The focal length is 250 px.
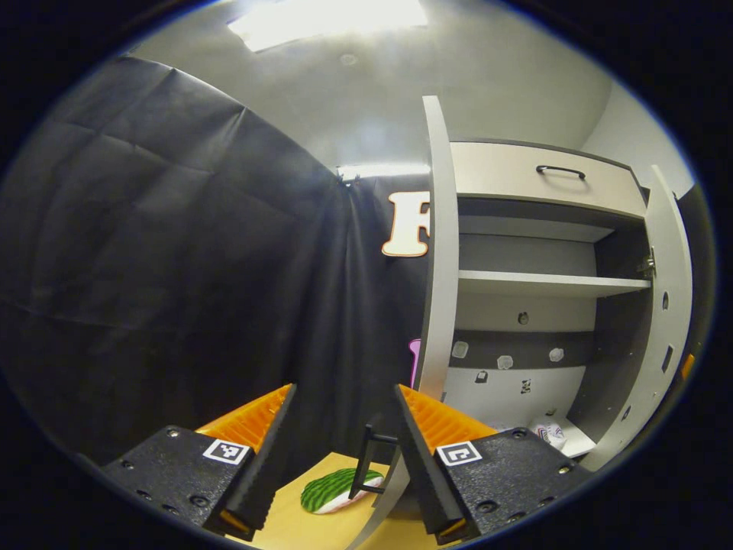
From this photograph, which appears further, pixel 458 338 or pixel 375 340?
pixel 375 340

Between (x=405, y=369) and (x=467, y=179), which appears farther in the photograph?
(x=405, y=369)

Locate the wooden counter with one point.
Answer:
[311, 527]

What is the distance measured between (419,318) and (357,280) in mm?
324

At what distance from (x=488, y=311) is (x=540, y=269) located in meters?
0.239

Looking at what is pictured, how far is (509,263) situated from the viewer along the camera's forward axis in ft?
2.091

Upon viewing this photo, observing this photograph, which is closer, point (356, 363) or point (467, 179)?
point (467, 179)

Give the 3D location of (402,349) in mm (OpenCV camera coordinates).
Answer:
(154, 351, 967)

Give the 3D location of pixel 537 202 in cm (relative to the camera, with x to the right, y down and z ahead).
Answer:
(32.8, -15.6, 36.1)

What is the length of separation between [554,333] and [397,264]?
2.350ft

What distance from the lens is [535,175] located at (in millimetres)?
353

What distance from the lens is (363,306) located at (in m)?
1.035

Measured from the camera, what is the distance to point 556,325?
1.739 ft

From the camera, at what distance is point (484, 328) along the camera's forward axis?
23.32 inches

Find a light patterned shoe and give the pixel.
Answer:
(550, 434)

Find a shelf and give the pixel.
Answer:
(547,283)

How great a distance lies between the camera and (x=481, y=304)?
0.608 m

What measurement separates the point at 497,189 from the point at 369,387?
952 mm

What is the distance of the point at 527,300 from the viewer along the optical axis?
574mm

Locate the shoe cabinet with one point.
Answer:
(547, 183)

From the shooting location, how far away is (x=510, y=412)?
50.7cm
